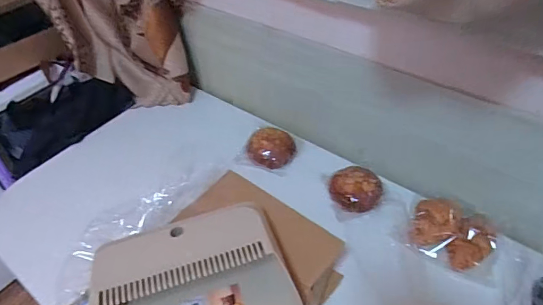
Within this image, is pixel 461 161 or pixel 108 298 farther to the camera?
pixel 461 161

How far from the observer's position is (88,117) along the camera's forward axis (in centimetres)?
108.2

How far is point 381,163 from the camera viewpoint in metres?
0.868

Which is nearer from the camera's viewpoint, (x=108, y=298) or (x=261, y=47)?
(x=108, y=298)

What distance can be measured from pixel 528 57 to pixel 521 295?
0.360m

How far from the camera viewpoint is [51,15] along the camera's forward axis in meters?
0.996

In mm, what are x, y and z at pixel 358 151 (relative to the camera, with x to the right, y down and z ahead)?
(191, -2, 895)

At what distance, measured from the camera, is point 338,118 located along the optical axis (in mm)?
897

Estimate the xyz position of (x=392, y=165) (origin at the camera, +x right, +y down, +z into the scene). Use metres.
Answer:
(0.254, 0.027, 0.854)

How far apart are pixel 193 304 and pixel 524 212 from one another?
549 millimetres

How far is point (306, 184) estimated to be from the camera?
825mm

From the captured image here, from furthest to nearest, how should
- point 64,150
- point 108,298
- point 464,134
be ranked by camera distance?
1. point 64,150
2. point 464,134
3. point 108,298

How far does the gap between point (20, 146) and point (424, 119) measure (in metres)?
0.962

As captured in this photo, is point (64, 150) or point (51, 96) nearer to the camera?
point (64, 150)

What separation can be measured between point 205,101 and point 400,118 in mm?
515

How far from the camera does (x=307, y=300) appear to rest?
1.902 feet

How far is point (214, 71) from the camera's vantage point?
3.479ft

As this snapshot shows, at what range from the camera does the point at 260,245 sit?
21.50 inches

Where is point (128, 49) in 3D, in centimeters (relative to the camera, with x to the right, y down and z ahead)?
(-38.6, -27.8, 109.6)

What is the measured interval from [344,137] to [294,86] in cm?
16.3

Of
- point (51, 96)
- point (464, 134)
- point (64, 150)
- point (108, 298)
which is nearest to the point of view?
point (108, 298)

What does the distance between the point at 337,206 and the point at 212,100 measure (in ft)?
1.581

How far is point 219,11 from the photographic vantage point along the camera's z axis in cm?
91.8
